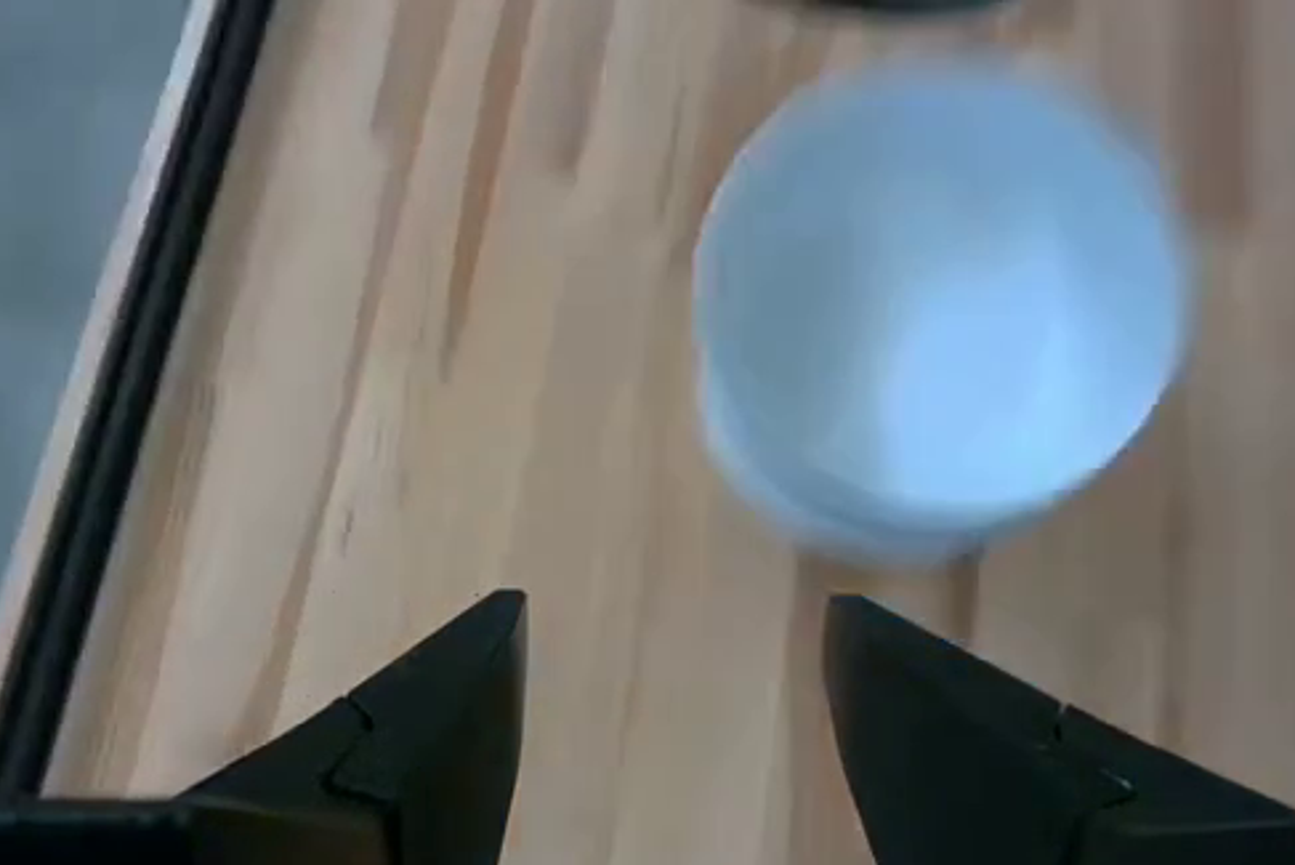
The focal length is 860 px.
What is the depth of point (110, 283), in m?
0.428
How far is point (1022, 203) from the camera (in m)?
0.311
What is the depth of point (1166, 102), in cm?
47.5
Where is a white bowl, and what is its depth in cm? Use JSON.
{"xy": [942, 304], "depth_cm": 33.1}
